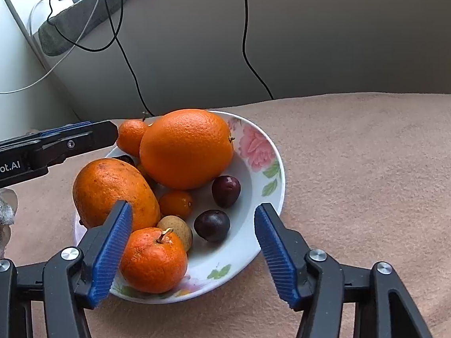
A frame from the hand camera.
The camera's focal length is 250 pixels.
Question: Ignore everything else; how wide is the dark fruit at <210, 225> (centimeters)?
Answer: 2.3 centimeters or so.

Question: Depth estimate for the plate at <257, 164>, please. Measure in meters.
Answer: Maybe 0.180 meters.

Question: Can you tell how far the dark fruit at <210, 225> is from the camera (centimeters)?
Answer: The dark fruit at <210, 225> sits about 15.6 centimeters away.

